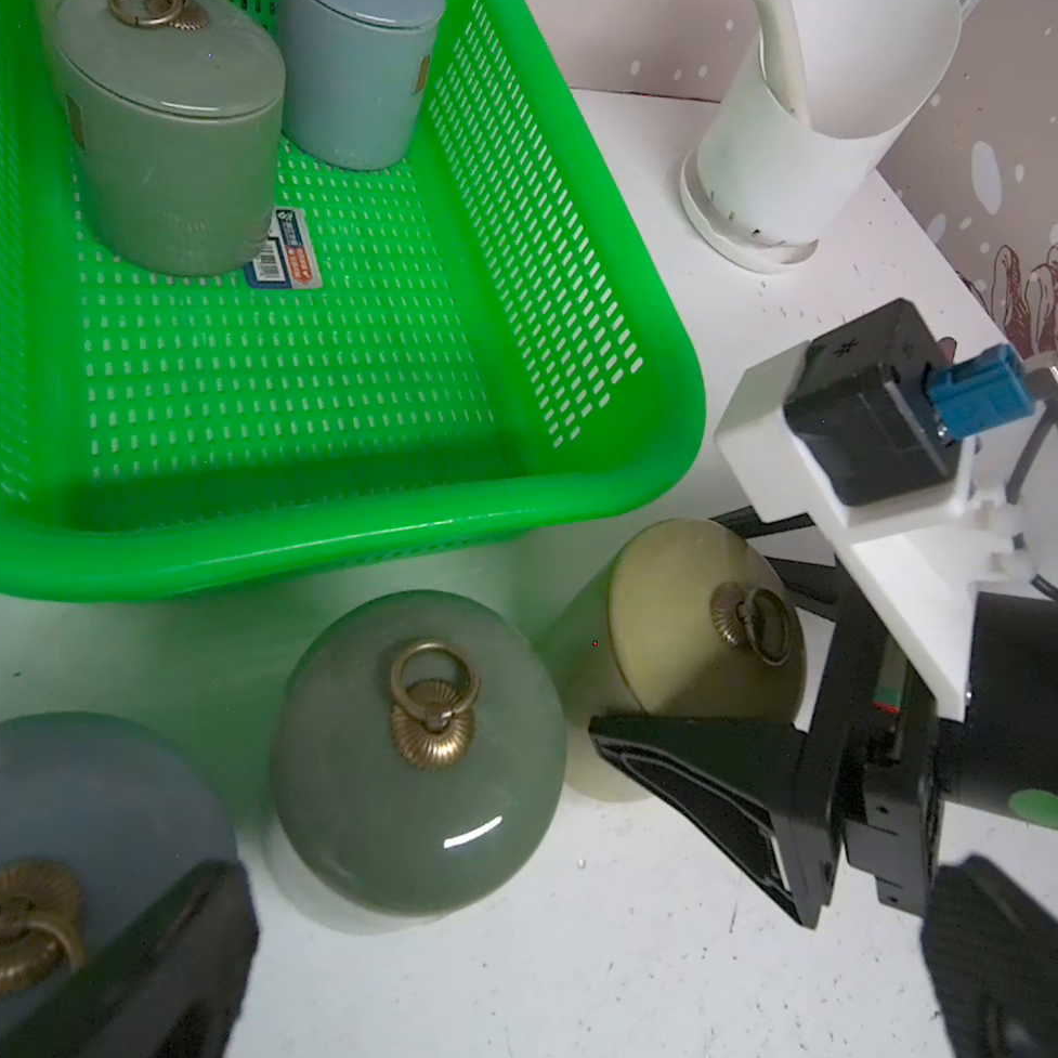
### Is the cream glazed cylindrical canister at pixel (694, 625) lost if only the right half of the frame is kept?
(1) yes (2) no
2

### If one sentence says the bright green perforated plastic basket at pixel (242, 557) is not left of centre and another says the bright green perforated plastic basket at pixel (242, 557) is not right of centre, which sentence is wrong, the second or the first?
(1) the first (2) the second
1

